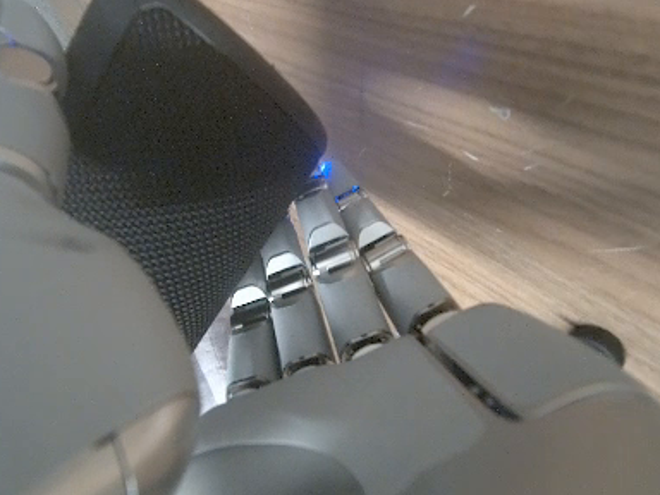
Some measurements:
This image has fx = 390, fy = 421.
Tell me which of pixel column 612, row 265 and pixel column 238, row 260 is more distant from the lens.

pixel column 612, row 265

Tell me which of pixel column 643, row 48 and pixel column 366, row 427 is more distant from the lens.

pixel column 643, row 48

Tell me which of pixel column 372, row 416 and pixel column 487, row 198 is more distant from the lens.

pixel column 487, row 198

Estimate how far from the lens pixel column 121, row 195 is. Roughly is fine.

4 inches

